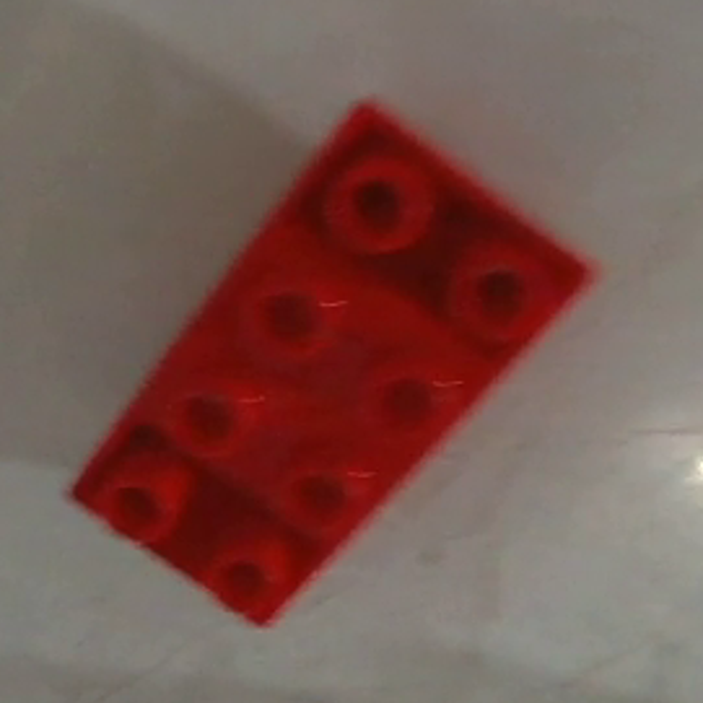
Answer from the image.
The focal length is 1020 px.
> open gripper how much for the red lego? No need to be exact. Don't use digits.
three centimetres
